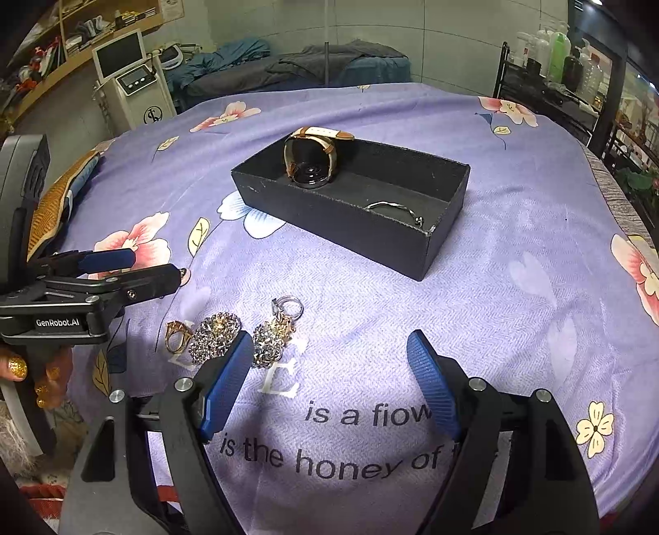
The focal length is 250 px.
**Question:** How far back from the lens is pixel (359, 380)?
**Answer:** 12.4 cm.

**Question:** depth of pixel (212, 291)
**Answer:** 18.3 cm.

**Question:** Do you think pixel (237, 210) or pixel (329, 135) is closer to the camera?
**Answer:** Pixel (329, 135).

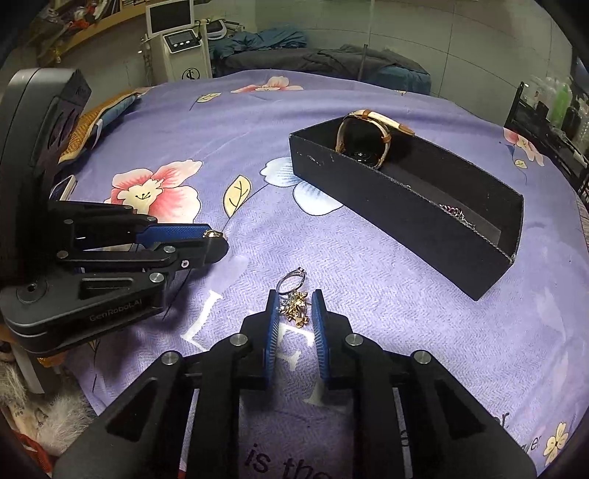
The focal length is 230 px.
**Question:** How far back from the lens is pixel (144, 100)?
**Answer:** 47.5 cm.

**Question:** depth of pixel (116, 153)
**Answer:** 28.3 cm.

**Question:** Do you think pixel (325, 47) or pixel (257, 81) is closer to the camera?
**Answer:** Pixel (257, 81).

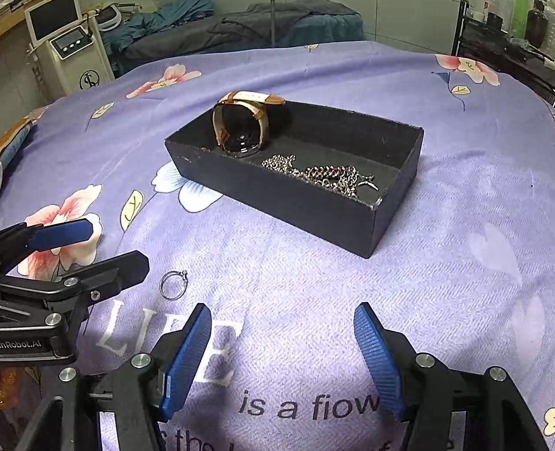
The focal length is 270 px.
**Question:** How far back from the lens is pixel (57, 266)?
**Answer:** 19.2 cm.

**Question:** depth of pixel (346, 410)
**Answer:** 9.4 cm.

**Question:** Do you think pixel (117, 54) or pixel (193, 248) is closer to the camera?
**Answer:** Pixel (193, 248).

